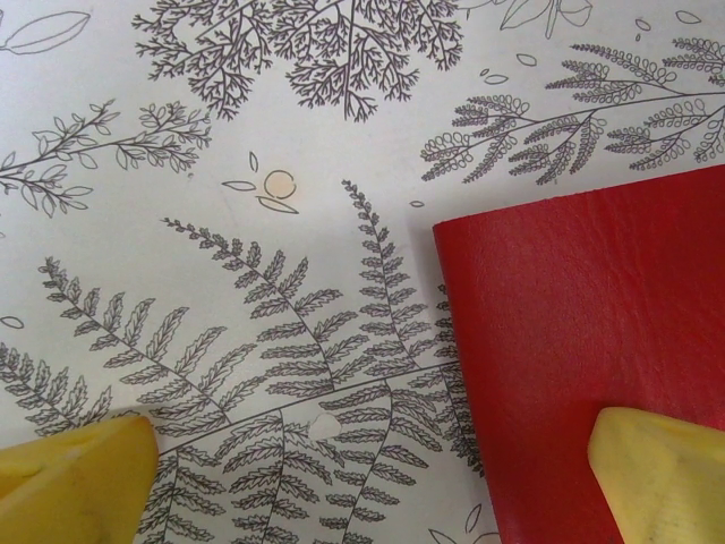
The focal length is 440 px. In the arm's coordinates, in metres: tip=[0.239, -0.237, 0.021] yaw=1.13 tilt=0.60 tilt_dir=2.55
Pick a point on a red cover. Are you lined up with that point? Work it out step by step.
Red cover: at (587, 295)
Where the gripper would land, going straight down: (370, 426)
Offset right in the picture ≈ 0.046 m
Offset up in the picture ≈ 0.028 m
Picture right, in the arm's axes = (cos(yaw), sin(yaw)) = (cos(1.13), sin(1.13)) = (0.427, 0.904)
Picture up, in the arm's axes = (-sin(yaw), cos(yaw)) = (-0.904, 0.427)
Move = offset right * picture right + offset up * picture up = 0.046 * (0.427, 0.904) + 0.028 * (-0.904, 0.427) = (-0.006, 0.054) m
Goal = tip + move = (0.239, -0.237) + (-0.006, 0.054) = (0.233, -0.183) m
Length of the move = sqrt((-0.006)^2 + 0.054^2) = 0.054 m
Lined up (within 0.02 m)? 0.054 >= 0.02, so no
